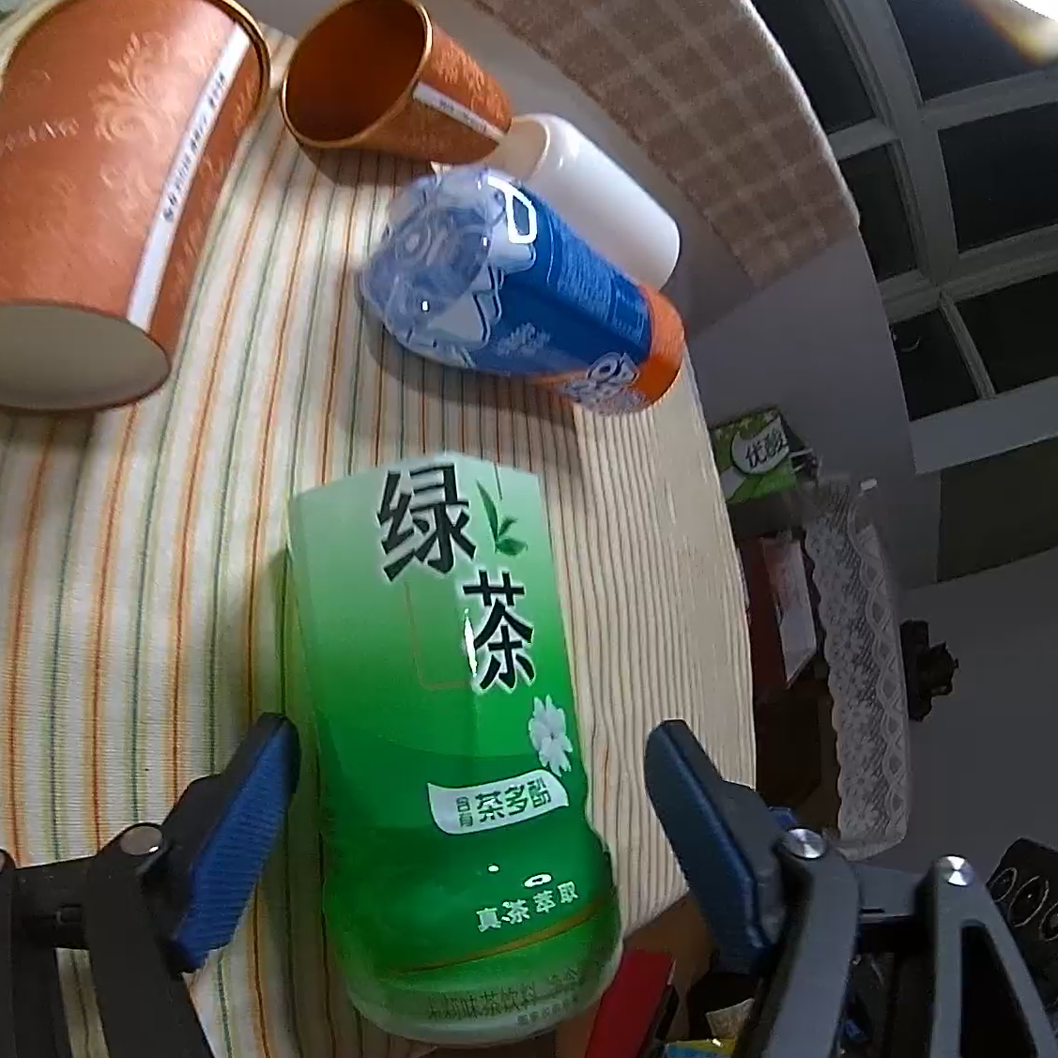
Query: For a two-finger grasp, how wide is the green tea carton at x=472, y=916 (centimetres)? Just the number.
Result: 5.2
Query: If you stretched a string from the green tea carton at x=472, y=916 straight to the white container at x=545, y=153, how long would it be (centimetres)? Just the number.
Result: 25.5
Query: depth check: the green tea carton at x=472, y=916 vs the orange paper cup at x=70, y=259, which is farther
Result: green tea carton
